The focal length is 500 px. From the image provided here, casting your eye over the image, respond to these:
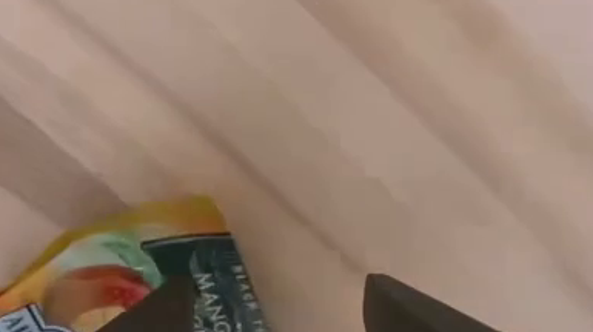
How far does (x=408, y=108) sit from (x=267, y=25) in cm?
3.8

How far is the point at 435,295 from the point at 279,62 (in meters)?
0.070

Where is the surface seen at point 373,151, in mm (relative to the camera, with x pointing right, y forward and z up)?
(18, 124, 3)

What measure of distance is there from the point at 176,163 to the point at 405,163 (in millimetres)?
55

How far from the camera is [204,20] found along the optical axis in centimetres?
11.7

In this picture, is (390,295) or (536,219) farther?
(536,219)

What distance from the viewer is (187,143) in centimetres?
12.0

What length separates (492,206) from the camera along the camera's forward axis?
0.417 ft

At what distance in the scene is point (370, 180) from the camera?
124mm

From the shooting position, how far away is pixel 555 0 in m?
0.123

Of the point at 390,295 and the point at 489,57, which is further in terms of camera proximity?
the point at 489,57

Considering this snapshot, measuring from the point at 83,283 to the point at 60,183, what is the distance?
1.00 inches

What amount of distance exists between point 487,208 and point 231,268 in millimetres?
64

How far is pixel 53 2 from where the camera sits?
114mm

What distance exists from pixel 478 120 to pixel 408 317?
58 mm

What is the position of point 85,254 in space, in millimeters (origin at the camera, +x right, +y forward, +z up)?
(-51, 115, -21)

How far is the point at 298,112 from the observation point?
12.1cm

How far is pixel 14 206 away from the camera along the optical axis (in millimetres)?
118

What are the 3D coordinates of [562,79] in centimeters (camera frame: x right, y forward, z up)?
(6.1, 12.5, 2.0)

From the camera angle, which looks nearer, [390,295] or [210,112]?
[390,295]

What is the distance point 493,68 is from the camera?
124 millimetres
